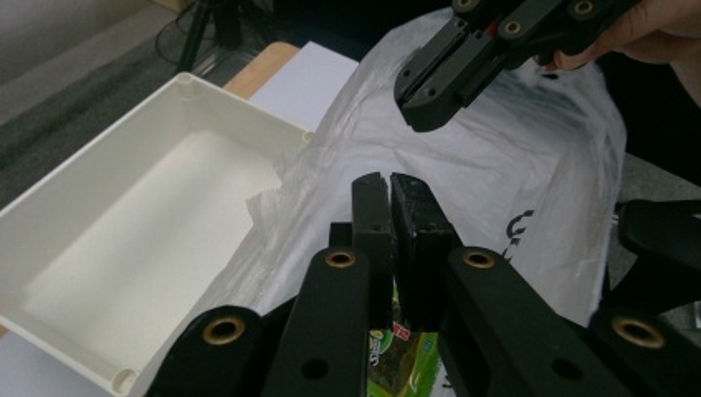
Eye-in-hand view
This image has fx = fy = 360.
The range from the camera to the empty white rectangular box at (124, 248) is 0.39 m.
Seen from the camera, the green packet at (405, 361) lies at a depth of 0.34 m.
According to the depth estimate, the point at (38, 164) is 1.22 m from the camera.
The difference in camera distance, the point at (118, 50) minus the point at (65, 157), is 0.33 m.
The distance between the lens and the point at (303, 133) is 0.42 m.
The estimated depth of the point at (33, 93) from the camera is 1.38 m.
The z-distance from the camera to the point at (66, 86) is 1.43 m.
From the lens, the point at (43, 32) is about 1.49 m away.
